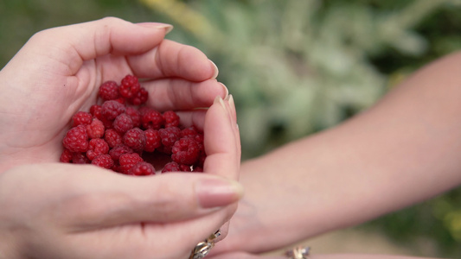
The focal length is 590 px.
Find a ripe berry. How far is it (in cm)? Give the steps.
Pixel: (142, 169)
Opposite edges: (128, 171), (154, 168)
Span in pixels = √((154 − 128)² + (171 − 168)²) = 26 px
Actual span ≈ 1.1 cm
Depth = focal length × actual span ÷ span in pixels = 590 × 1.1 ÷ 26 = 25.0 cm
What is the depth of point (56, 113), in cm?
27.1
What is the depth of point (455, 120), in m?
0.305
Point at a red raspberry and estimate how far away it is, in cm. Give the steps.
Pixel: (185, 151)
Opposite edges: (171, 158), (197, 145)
Span in pixels = √((197 − 171)² + (158 − 145)²) = 29 px
Actual span ≈ 1.3 cm
Depth = focal length × actual span ÷ span in pixels = 590 × 1.3 ÷ 29 = 26.4 cm
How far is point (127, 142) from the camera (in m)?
0.275
